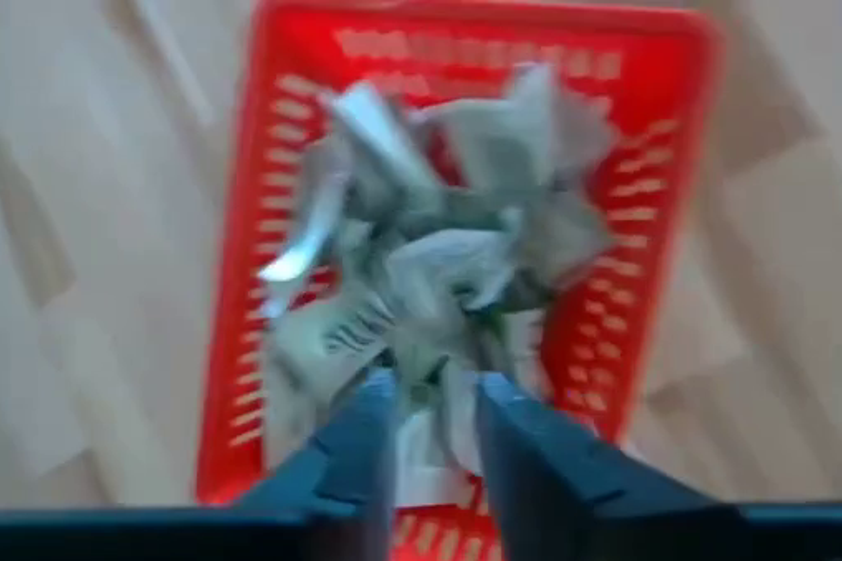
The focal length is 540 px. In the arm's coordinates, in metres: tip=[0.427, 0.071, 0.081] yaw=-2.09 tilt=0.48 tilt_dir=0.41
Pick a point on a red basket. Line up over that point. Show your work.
Red basket: at (435, 48)
Where the gripper would land: (497, 350)
Gap right in the picture ≈ -0.015 m
Gap up in the picture ≈ 0.082 m
Picture right, in the arm's axes = (cos(yaw), sin(yaw)) = (cos(-2.09), sin(-2.09)) = (-0.496, -0.868)
Picture up, in the arm's axes = (-sin(yaw), cos(yaw)) = (0.868, -0.496)
Move = gap right × picture right + gap up × picture up = -0.015 × (-0.496, -0.868) + 0.082 × (0.868, -0.496) = (0.079, -0.028) m
Goal = tip + move = (0.427, 0.071) + (0.079, -0.028) = (0.506, 0.043) m
Length of the move = √(0.079² + (-0.028)²) = 0.084 m
Already lined up (within 0.02 m)? 0.084 ≥ 0.02, so no
